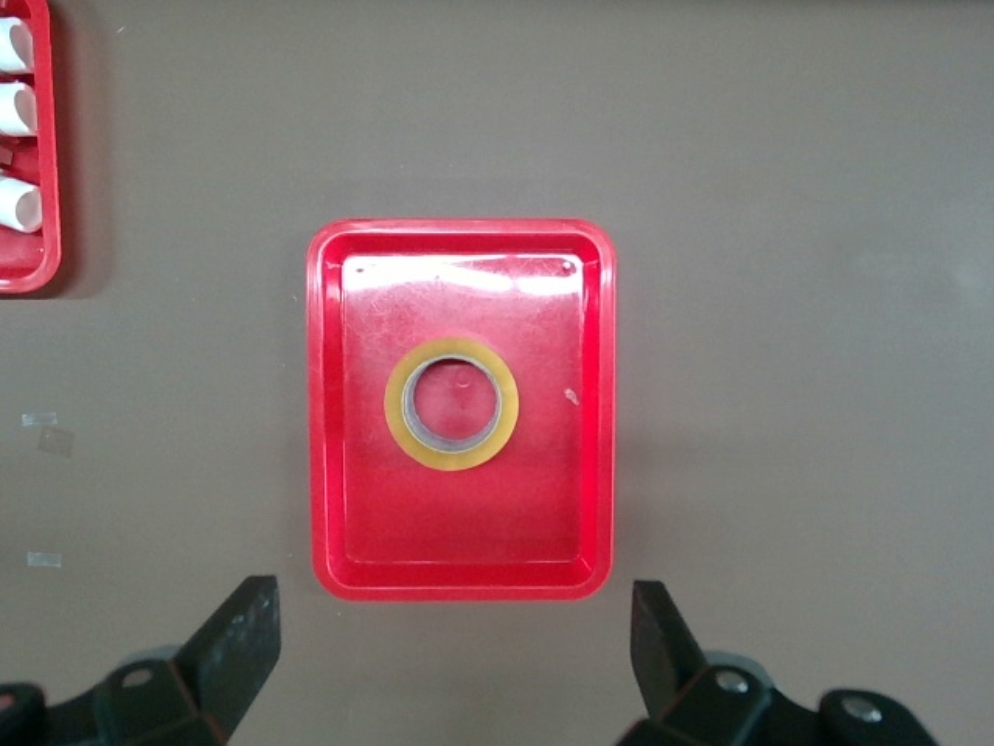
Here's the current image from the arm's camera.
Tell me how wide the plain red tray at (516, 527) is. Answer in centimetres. 26.2 centimeters
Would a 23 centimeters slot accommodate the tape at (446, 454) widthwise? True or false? true
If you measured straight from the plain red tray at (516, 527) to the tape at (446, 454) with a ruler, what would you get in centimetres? 11.0 centimeters
